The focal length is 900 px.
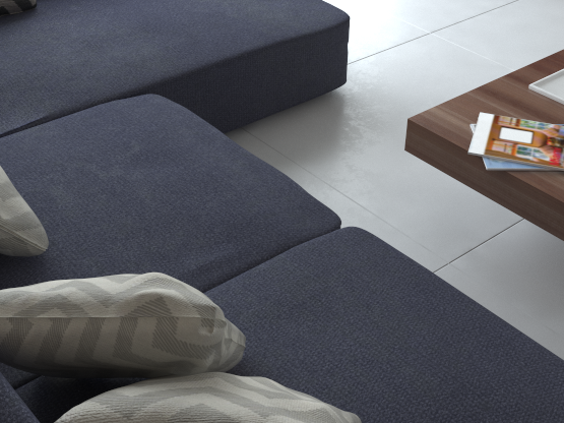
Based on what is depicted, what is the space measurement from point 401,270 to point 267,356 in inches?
15.5

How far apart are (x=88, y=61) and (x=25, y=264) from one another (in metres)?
0.94

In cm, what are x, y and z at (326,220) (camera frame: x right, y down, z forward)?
(10, 2, 210)

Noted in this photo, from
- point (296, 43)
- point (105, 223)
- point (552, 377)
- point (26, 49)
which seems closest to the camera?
point (552, 377)

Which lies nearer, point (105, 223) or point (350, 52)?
point (105, 223)

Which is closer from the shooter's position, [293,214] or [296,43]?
[293,214]

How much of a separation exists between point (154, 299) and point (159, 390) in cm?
14

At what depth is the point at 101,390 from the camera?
1635mm

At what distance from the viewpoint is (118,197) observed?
2101 mm

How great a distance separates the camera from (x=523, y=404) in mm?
1604

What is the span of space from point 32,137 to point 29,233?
0.54 m

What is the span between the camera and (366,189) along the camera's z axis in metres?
2.72

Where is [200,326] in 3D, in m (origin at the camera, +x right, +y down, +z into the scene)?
(-0.12, 0.17, 1.33)

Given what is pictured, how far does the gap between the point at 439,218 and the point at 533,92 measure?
1.46ft

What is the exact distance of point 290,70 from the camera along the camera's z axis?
2.96 metres

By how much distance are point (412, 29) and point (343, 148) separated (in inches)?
39.4

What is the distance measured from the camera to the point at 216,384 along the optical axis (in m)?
1.34

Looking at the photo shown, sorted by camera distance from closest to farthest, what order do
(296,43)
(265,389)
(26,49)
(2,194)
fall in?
(265,389)
(2,194)
(26,49)
(296,43)

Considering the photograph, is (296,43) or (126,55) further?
(296,43)

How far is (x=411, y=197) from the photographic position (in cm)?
268

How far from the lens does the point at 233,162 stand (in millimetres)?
2272

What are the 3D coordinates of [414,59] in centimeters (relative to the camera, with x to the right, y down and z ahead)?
(51, -59, 345)

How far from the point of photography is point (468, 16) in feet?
12.5
